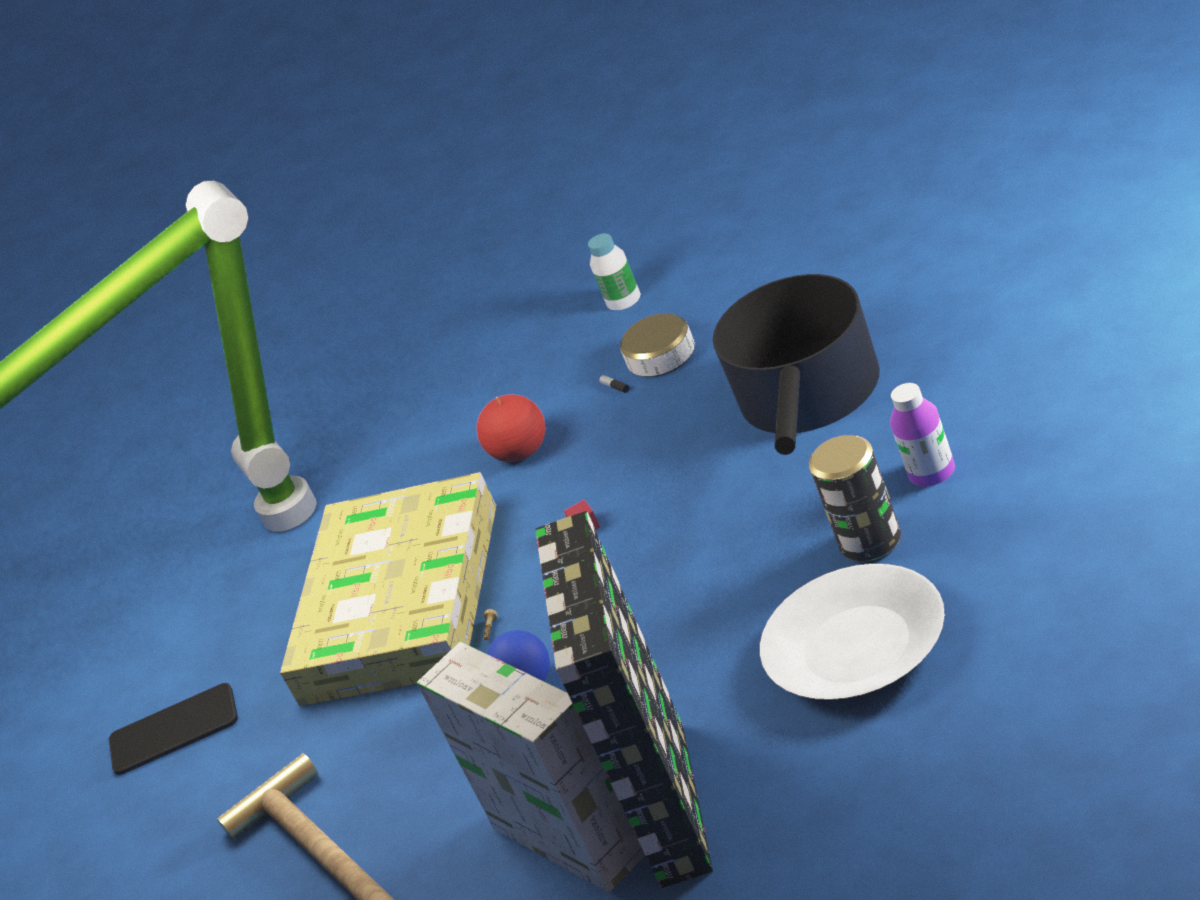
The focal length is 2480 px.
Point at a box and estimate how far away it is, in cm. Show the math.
Position in the image: (531, 764)
Opposite edges: (469, 646), (595, 884)
Apparent size = sqrt((595 - 469)^2 + (884 - 646)^2) = 269 px
Actual size ≈ 25.1 cm
Distance from the camera = focal length * actual size / apparent size = 2480 * 25.1 / 269 = 231.4 cm
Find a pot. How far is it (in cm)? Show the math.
Position in the image: (790, 336)
Opposite edges: (731, 388), (868, 330)
Apparent size = sqrt((868 - 731)^2 + (388 - 330)^2) = 149 px
Actual size ≈ 16.4 cm
Distance from the camera = focal length * actual size / apparent size = 2480 * 16.4 / 149 = 273.0 cm
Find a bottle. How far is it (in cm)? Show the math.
Position in the image: (612, 273)
Opposite edges: (597, 235), (626, 307)
Apparent size = sqrt((626 - 597)^2 + (307 - 235)^2) = 78 px
Actual size ≈ 9.9 cm
Distance from the camera = focal length * actual size / apparent size = 2480 * 9.9 / 78 = 314.8 cm
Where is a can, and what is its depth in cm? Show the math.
Position in the image: (855, 498)
Opposite edges: (833, 438), (877, 558)
Apparent size = sqrt((877 - 833)^2 + (558 - 438)^2) = 128 px
Actual size ≈ 13.3 cm
Distance from the camera = focal length * actual size / apparent size = 2480 * 13.3 / 128 = 257.7 cm
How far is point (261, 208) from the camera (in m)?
3.60
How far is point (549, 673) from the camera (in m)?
2.58
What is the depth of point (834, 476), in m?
2.48
